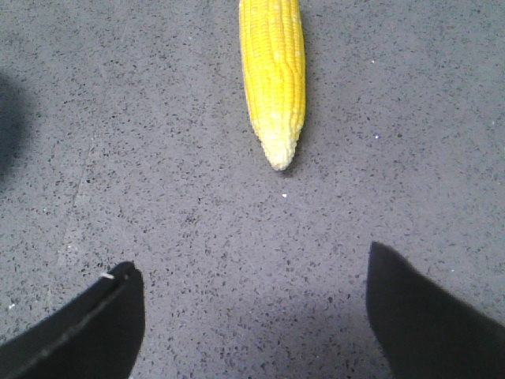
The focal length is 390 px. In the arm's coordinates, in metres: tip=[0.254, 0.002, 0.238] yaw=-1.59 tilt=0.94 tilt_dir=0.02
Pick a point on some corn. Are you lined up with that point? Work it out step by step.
Corn: at (271, 23)
Going straight down, the gripper lands at: (271, 358)
Error right in the image ≈ 0.010 m
Error up in the image ≈ 0.227 m
Image right, in the arm's axes = (cos(yaw), sin(yaw)) = (cos(-1.59), sin(-1.59)) = (-0.019, -1.000)
Image up, in the arm's axes = (-sin(yaw), cos(yaw)) = (1.000, -0.019)
Move = error right × image right + error up × image up = 0.010 × (-0.019, -1.000) + 0.227 × (1.000, -0.019) = (0.227, -0.014) m
Goal = tip + move = (0.254, 0.002) + (0.227, -0.014) = (0.481, -0.012) m
Length of the move = √(0.227² + (-0.014)²) = 0.227 m
Lined up (within 0.02 m)? 0.227 ≥ 0.02, so no
